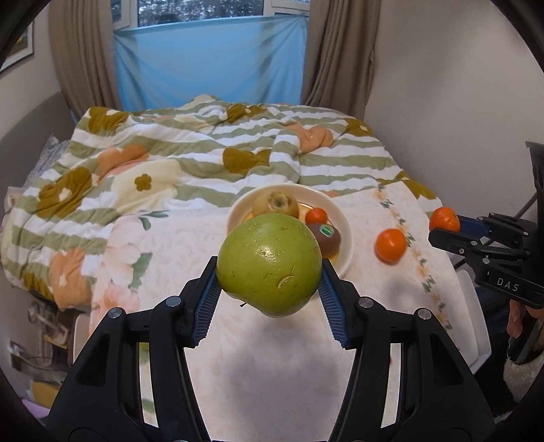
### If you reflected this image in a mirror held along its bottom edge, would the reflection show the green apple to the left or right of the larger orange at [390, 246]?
left

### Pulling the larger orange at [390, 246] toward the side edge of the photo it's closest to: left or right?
right

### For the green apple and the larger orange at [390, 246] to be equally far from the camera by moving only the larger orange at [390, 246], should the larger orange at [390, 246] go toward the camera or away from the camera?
toward the camera

